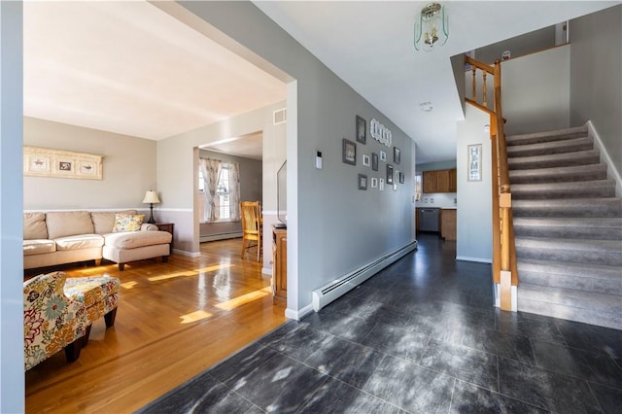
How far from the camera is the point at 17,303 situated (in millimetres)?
891

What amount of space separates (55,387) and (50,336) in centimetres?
29

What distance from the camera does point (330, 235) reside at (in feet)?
9.08

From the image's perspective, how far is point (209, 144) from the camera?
485 cm

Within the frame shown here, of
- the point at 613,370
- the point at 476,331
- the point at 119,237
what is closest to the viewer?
the point at 613,370

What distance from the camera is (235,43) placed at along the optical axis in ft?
5.74

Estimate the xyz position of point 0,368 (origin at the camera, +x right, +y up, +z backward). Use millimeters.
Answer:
(-1051, -548, -856)

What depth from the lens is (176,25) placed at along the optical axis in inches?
82.1

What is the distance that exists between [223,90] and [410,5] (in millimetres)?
2367

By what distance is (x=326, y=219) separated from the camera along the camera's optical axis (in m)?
2.68

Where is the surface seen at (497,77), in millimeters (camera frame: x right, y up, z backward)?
(2676, 1865, -3635)

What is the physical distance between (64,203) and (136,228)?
4.21ft

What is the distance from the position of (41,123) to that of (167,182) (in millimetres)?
2128

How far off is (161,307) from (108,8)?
2.64m

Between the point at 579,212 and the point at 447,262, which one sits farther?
the point at 447,262

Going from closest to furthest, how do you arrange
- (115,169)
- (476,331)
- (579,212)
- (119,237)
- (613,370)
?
(613,370), (476,331), (579,212), (119,237), (115,169)

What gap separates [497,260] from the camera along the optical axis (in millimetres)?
2586

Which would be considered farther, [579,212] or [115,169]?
[115,169]

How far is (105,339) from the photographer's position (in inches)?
79.5

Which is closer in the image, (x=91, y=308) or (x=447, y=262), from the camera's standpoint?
(x=91, y=308)

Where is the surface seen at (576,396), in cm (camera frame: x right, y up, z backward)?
(144, -103, -137)

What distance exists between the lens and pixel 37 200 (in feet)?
14.4

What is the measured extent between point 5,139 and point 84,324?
1.49 m
